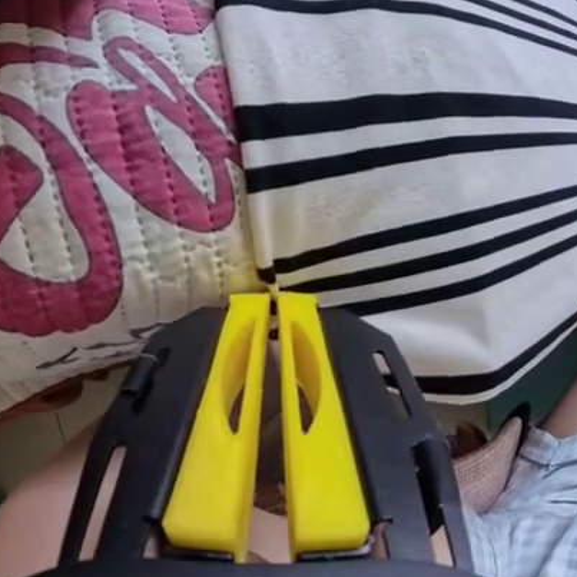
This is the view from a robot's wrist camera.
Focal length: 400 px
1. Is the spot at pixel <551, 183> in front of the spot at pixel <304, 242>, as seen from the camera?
No.
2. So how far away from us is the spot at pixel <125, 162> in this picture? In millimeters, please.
It's 153 millimetres away.
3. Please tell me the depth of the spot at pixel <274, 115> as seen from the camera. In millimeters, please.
Roughly 173 millimetres.
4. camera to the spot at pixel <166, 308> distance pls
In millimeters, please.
The spot at pixel <166, 308> sits about 180 millimetres away.
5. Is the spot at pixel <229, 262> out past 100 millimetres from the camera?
Yes.
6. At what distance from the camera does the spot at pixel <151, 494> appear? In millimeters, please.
It's roughly 64 millimetres from the lens.
